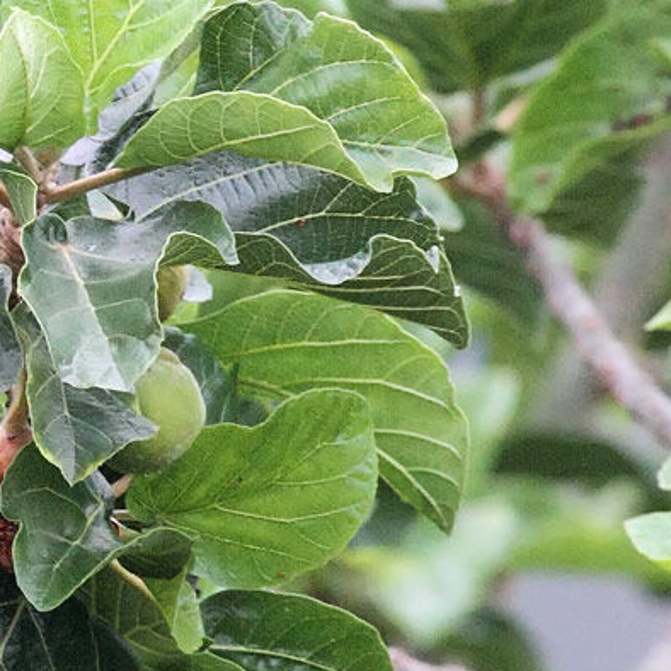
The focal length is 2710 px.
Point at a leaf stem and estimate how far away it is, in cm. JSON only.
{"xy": [87, 184], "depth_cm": 90.6}
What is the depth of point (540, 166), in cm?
148.6
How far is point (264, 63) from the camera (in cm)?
90.2
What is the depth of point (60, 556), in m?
0.879
